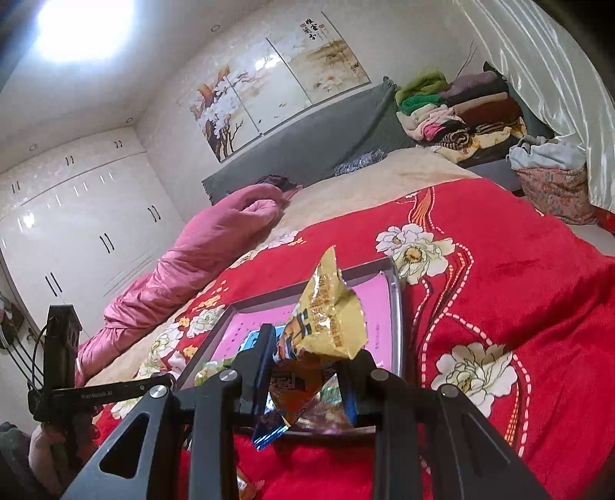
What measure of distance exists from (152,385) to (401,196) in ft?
2.245

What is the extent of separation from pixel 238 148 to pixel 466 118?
84.39 inches

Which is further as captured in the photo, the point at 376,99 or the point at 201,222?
the point at 376,99

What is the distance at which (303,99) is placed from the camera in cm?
182.2

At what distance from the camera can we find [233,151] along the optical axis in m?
2.254

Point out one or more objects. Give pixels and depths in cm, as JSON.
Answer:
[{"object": "gold snack packet", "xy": [323, 319], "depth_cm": 7.4}]

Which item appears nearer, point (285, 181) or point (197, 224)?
point (197, 224)

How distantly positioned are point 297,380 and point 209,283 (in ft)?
2.664

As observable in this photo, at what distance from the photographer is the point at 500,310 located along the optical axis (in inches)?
5.97

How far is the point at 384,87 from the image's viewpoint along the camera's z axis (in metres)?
1.461

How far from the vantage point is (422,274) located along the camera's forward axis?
272mm

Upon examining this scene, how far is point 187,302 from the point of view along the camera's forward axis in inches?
30.79

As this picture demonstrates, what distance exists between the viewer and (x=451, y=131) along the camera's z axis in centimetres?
107.2

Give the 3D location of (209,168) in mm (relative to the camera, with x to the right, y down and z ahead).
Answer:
(-1100, -1164, 2387)

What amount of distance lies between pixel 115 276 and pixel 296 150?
2187 millimetres

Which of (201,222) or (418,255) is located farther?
(201,222)

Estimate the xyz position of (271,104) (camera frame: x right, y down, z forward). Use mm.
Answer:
(-325, -1635, 1906)

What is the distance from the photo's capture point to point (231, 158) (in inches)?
90.00
